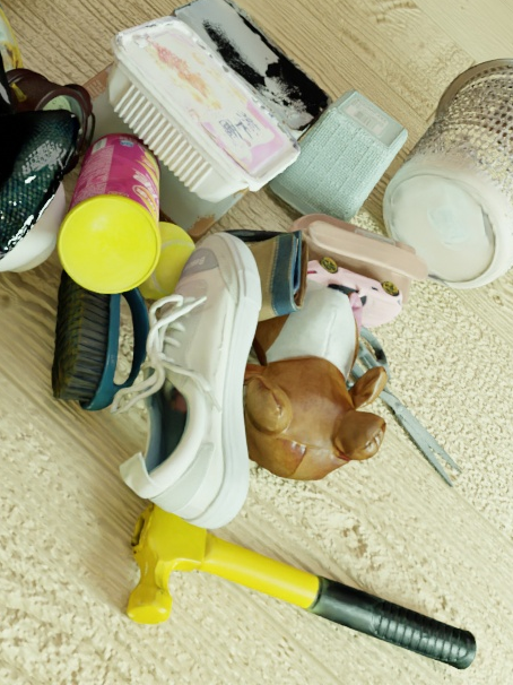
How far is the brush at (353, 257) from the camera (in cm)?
101.0
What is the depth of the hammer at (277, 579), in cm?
78.2
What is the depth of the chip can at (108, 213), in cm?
81.0
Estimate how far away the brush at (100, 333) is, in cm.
79.9
